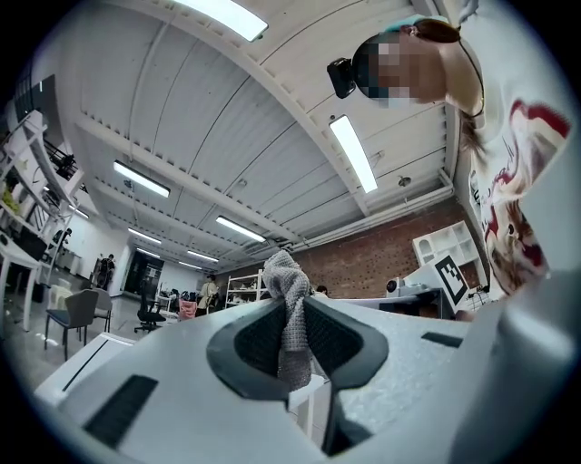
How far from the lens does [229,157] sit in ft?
5.956

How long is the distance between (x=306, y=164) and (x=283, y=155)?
0.371 m

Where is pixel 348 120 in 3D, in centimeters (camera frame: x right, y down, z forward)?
(55.3, -109.5, 108.7)

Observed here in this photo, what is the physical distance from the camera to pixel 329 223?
133.23 inches

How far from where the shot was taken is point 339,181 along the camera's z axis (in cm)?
224.2

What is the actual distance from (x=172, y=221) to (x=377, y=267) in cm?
525.1

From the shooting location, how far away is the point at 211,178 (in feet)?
7.055

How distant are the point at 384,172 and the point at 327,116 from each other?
1380 mm

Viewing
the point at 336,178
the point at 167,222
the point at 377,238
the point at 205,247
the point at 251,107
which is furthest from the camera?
the point at 205,247

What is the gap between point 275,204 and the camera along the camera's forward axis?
2.782 meters

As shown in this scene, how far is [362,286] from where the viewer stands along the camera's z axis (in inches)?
98.75

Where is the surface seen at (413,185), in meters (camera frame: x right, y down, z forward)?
(2.401, -0.893, 2.123)

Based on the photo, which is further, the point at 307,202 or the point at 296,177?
the point at 307,202

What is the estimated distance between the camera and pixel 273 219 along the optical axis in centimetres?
326.8

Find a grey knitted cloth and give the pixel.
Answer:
[288, 307]

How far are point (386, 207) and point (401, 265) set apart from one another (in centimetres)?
133.2

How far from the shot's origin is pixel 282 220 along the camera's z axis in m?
3.309

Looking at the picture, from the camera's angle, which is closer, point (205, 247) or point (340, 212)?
point (340, 212)
